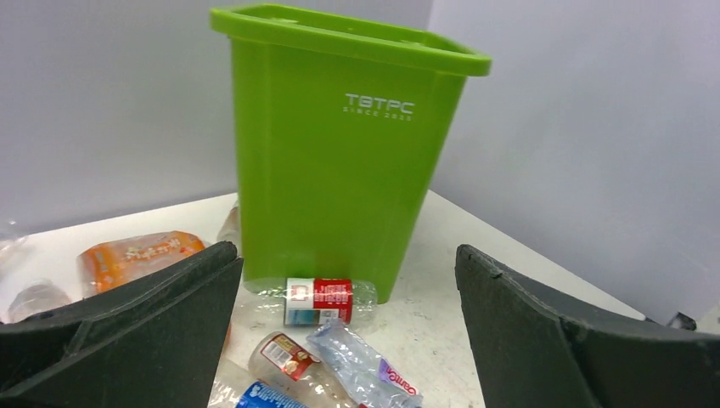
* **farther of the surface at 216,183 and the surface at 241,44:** The surface at 216,183.
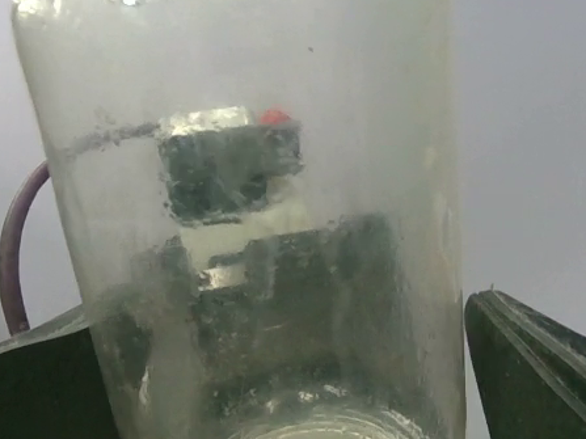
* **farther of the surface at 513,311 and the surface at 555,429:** The surface at 513,311.
